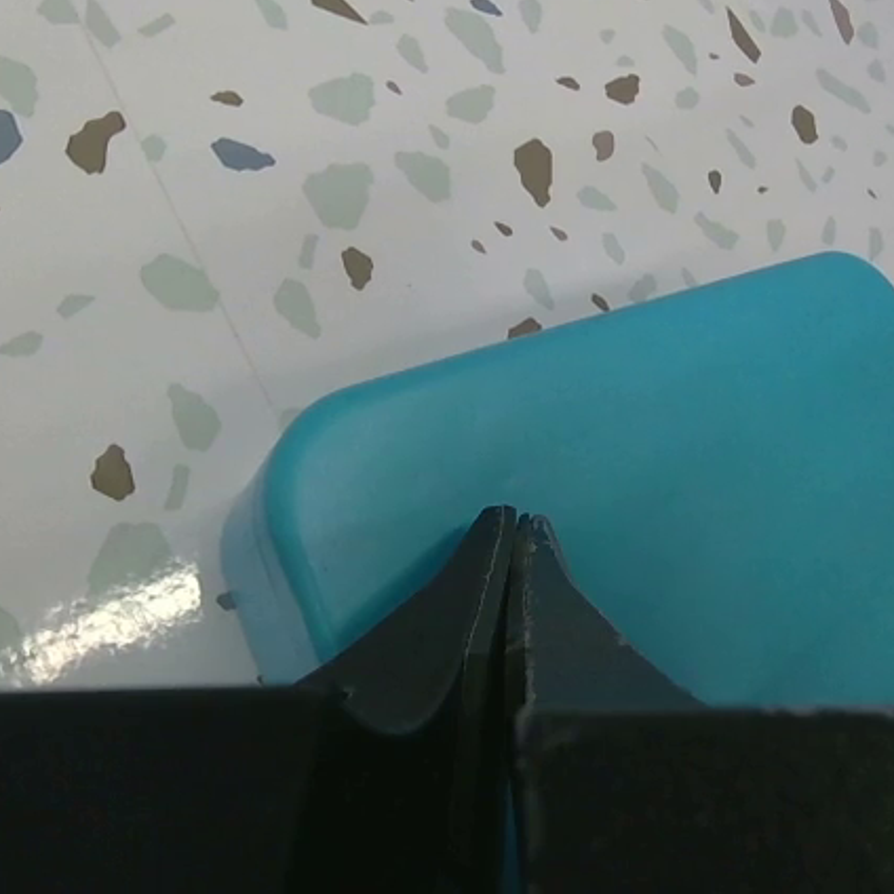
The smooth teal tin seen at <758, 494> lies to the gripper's right.
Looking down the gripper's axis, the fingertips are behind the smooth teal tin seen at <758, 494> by 2.0 centimeters.
